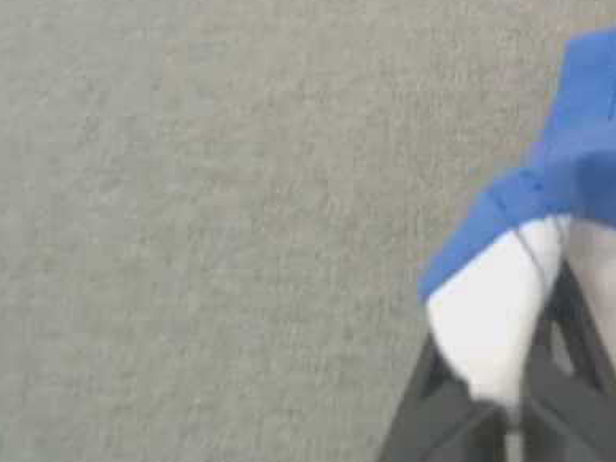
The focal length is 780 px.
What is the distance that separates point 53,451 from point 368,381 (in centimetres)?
7.5

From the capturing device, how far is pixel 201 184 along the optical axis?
0.238 metres

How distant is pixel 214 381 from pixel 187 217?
5.1cm

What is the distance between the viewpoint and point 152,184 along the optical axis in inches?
9.61

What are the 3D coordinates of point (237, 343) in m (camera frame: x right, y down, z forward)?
(-0.016, 0.027, 0.206)

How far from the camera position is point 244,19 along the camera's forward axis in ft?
0.904

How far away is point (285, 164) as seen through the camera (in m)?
0.232

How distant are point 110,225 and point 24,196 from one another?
3.3cm

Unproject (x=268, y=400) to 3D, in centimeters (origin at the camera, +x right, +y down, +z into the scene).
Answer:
(-0.8, 3.9, 19.6)

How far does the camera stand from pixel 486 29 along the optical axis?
9.43 inches

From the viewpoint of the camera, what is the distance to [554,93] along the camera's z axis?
0.215 m

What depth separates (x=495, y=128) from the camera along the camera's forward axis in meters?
0.215

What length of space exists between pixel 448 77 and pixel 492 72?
0.014 meters

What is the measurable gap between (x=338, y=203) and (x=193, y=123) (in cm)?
5.9

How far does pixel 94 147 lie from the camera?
0.854 ft

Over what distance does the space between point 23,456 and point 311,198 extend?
9.0cm

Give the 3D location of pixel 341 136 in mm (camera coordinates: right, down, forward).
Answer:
(9, -27, 231)

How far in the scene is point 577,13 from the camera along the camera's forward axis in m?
0.232
